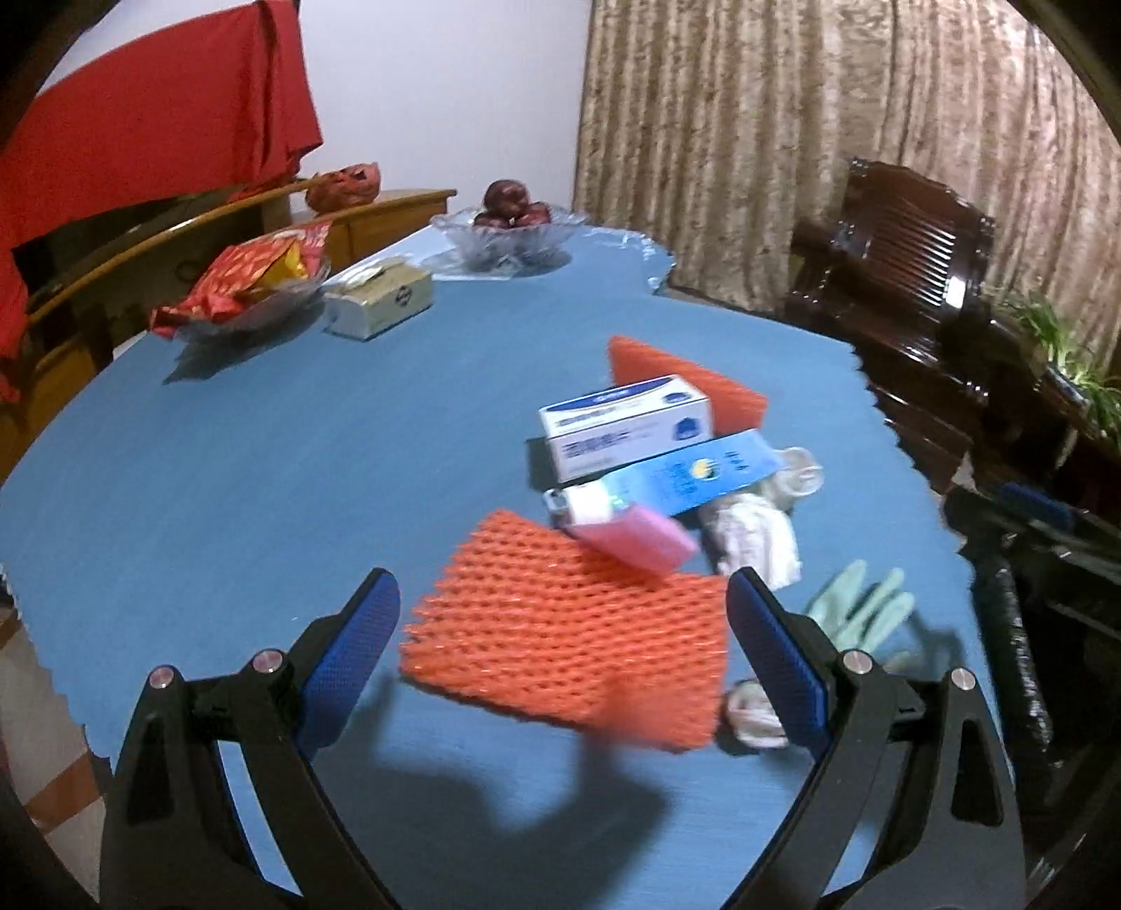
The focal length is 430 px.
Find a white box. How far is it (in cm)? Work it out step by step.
Position in the image: (624, 425)
Edges: (548, 446), (707, 399)
Size in pixels = sqrt((707 - 548)^2 + (446 - 399)^2) = 166 px
Actual size ≈ 10.4 cm
Depth = focal length * actual size / size in pixels = 430 * 10.4 / 166 = 26.9 cm
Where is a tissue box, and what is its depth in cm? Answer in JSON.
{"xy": [368, 298], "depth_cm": 42.7}
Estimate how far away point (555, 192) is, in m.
2.201
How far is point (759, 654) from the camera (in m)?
0.090
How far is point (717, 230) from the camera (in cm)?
193.2
